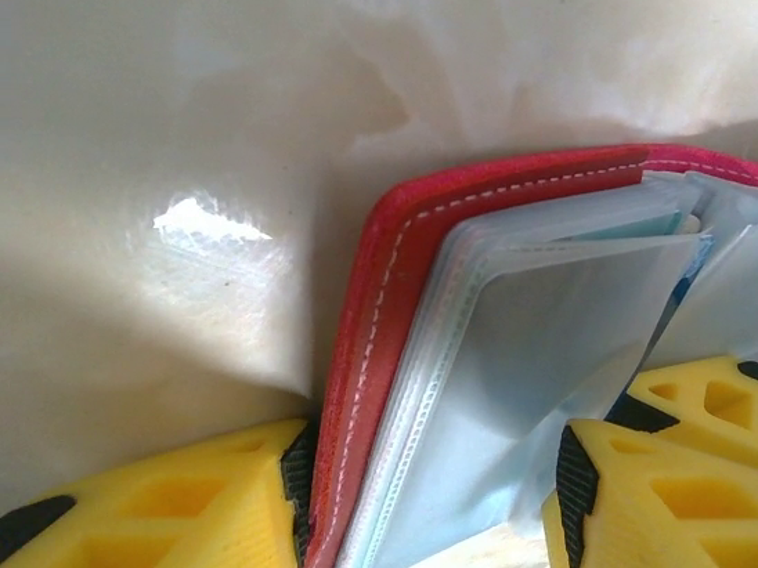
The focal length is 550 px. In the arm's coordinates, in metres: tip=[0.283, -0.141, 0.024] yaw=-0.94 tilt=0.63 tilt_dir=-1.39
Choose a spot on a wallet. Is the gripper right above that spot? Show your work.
Wallet: pixel (518, 286)
Where the gripper would land: (438, 442)
Error right in the picture ≈ 0.010 m
Error up in the picture ≈ 0.035 m
Picture right, in the arm's axes = (cos(yaw), sin(yaw)) = (cos(-0.94), sin(-0.94)) = (0.590, -0.808)
Picture up, in the arm's axes = (-sin(yaw), cos(yaw)) = (0.808, 0.590)
Move = error right · picture right + error up · picture up = 0.010 · (0.590, -0.808) + 0.035 · (0.808, 0.590) = (0.034, 0.013) m
Target = tip + move = (0.283, -0.141) + (0.034, 0.013) = (0.317, -0.128) m
Length of the move = √(0.034² + 0.013²) = 0.036 m
Lined up (within 0.02 m)? 0.036 ≥ 0.02, so no
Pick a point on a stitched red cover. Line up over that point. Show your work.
Stitched red cover: pixel (412, 217)
Where the gripper would land: (438, 442)
Error right in the picture ≈ -0.001 m
Error up in the picture ≈ 0.046 m
Picture right, in the arm's axes = (cos(yaw), sin(yaw)) = (cos(-0.94), sin(-0.94)) = (0.590, -0.808)
Picture up, in the arm's axes = (-sin(yaw), cos(yaw)) = (0.808, 0.590)
Move = error right · picture right + error up · picture up = -0.001 · (0.590, -0.808) + 0.046 · (0.808, 0.590) = (0.037, 0.028) m
Target = tip + move = (0.283, -0.141) + (0.037, 0.028) = (0.320, -0.113) m
Length of the move = √(0.037² + 0.028²) = 0.046 m
Lined up before moving (within 0.02 m)? 0.046 ≥ 0.02, so no
